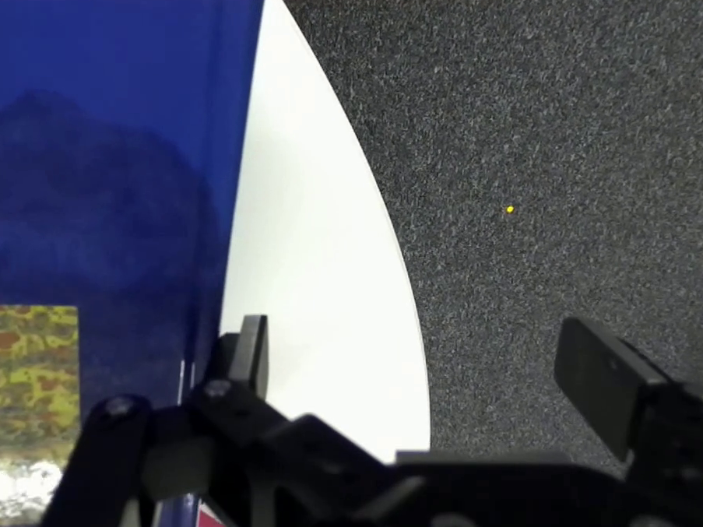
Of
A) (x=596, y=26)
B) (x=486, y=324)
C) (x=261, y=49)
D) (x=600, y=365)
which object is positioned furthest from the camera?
(x=486, y=324)

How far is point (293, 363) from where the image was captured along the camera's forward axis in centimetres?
31.2

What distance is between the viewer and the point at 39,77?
0.101 m

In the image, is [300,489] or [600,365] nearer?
[300,489]

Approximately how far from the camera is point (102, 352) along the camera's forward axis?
130mm

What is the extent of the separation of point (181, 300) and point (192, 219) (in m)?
0.022

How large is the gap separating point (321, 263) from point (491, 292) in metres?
1.085

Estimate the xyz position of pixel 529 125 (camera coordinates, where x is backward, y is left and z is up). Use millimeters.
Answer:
(-1130, -363, 283)

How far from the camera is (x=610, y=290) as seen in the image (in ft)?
4.667

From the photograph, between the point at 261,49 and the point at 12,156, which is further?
the point at 261,49

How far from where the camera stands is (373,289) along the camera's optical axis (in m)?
0.303

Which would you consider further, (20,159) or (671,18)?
(671,18)

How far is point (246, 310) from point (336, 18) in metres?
0.781

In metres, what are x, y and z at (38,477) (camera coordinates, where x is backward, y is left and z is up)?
(-0.142, 0.087, -0.060)

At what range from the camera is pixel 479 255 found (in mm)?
1249

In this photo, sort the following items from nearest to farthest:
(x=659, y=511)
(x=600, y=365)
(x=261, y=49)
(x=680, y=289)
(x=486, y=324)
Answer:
1. (x=659, y=511)
2. (x=600, y=365)
3. (x=261, y=49)
4. (x=486, y=324)
5. (x=680, y=289)

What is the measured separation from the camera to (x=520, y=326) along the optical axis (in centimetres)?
139.0

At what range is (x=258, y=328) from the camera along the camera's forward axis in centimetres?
14.4

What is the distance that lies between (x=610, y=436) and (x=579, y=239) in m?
1.271

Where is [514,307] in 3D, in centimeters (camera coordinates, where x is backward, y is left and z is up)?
(-135.6, -40.1, -11.0)

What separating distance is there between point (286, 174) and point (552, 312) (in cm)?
127.4

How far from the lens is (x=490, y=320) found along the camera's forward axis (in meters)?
1.354

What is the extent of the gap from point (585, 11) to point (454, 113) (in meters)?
0.301
